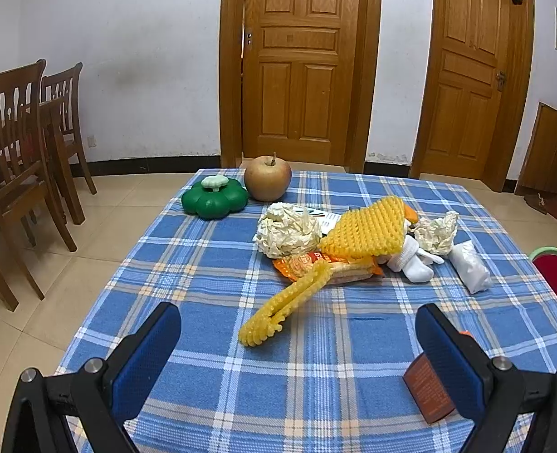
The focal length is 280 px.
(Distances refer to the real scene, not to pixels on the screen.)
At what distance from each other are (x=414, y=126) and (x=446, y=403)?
1906 mm

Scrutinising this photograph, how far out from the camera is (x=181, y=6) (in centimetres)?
127.4

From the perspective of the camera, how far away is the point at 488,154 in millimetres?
1880

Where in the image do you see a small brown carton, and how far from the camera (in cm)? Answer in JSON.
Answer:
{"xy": [428, 396], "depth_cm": 14.4}

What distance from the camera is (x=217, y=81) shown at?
1.574m

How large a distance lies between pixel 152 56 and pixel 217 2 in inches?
21.75

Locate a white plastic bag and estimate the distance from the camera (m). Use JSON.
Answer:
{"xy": [469, 265], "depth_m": 0.253}

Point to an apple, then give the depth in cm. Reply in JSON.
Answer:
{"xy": [268, 177], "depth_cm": 38.5}

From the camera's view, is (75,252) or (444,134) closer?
(75,252)

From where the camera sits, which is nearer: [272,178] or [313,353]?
[313,353]

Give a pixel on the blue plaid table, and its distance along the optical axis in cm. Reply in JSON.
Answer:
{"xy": [303, 401], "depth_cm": 16.7}

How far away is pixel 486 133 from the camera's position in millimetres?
1791

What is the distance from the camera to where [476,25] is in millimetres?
1302

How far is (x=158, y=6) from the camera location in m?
1.260

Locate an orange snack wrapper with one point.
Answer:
[303,265]

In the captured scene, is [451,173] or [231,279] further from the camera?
[451,173]

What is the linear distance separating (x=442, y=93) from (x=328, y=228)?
205.8 cm

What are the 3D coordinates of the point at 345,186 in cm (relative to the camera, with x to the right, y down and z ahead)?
(11.5, -6.9, 46.8)

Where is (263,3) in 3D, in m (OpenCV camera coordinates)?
(-0.139, -1.550, 1.486)

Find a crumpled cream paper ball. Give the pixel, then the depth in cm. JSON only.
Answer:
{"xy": [287, 231], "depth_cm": 28.5}

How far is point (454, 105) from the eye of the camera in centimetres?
170.8

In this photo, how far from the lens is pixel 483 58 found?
1444 millimetres

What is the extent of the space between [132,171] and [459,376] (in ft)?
7.497
